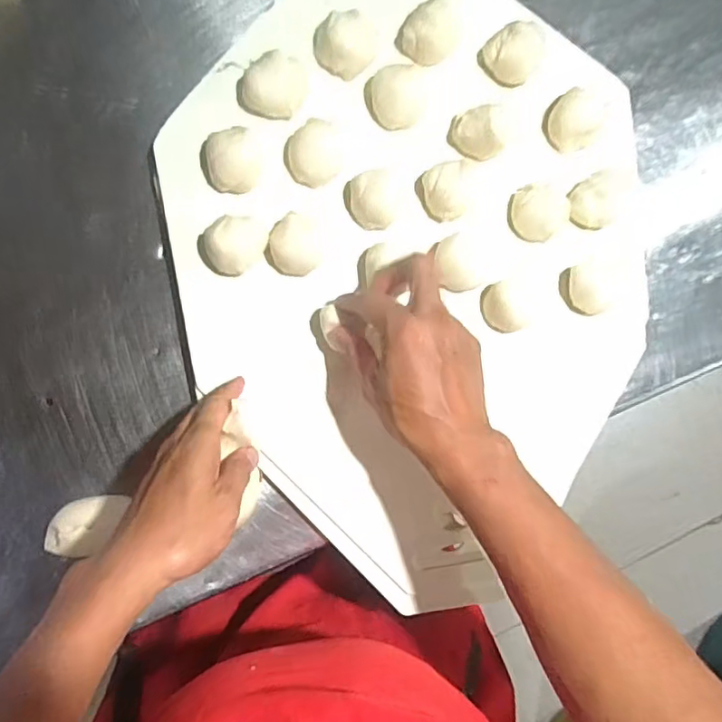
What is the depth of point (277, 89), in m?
0.447
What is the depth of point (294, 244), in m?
0.450
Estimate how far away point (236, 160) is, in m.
0.443
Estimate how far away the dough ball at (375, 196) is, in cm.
47.1
